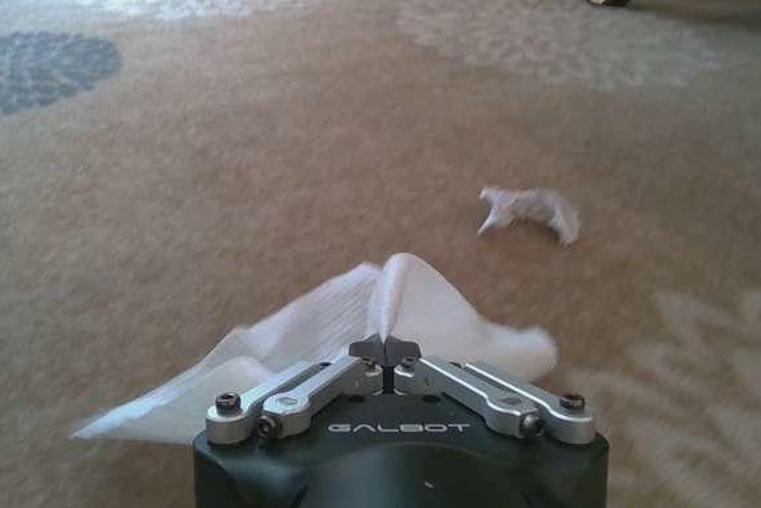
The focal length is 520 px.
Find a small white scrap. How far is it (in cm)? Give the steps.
Position in the image: (533, 210)
Opposite edges: (488, 208), (579, 220)
Size in pixels = sqrt((579 - 488)**2 + (220 - 208)**2) = 92 px
Physical size ~ 6.3 cm
Depth = focal length * physical size / size in pixels = 520 * 6.3 / 92 = 35.6 cm
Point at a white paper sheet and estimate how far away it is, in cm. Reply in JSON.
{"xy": [337, 332], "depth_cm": 27.5}
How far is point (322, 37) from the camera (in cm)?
67.8
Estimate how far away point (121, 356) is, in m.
0.265
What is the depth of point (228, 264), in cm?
32.4
